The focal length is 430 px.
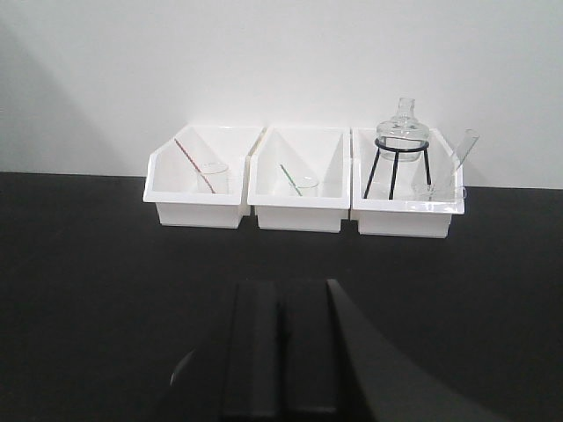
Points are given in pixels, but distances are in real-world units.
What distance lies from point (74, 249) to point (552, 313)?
62.9cm

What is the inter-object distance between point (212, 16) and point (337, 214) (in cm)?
41.2

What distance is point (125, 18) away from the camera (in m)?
0.78

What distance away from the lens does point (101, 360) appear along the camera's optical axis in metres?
0.44

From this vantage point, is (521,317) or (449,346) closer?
(449,346)

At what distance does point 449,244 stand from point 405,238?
0.06 meters

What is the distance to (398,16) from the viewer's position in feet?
2.38

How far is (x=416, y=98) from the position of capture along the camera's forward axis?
2.558 ft

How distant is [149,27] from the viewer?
30.57 inches

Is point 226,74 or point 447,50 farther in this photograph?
point 226,74

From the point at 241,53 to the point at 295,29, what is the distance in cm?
10.4

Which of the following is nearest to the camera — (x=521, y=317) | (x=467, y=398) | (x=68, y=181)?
(x=467, y=398)

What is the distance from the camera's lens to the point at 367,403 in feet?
0.22

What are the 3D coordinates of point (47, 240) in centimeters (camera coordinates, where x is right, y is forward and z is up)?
(-35.8, 66.5, -6.6)

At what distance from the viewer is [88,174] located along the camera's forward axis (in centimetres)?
91.8

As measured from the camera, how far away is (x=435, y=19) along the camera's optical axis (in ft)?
2.37

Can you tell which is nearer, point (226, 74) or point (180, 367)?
point (180, 367)

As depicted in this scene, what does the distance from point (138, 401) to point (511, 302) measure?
0.42m

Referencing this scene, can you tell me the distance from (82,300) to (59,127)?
0.48 meters

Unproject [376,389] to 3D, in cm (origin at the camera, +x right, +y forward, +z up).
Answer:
(1.5, 6.9, -3.1)

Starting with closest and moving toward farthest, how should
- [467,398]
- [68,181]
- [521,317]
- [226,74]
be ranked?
[467,398] < [521,317] < [226,74] < [68,181]

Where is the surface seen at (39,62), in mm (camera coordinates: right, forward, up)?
(-459, 825, 255)

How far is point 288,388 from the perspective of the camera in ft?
0.26
